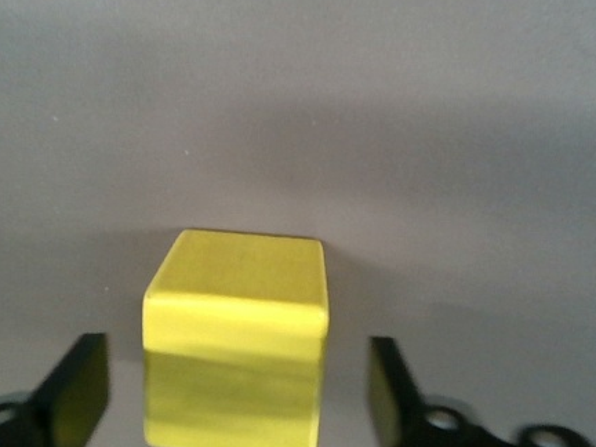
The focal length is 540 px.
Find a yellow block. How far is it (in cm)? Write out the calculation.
Position in the image: (237, 341)
Endpoints: (142, 335), (325, 352)
Apparent size = √((325 - 142)² + (352 - 335)²) = 184 px
Physical size ≈ 5.0 cm
Depth = focal length × physical size / apparent size = 540 × 5.0 / 184 = 14.7 cm
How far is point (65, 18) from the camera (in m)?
0.17
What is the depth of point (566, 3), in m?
0.17
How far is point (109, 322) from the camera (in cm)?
20.0
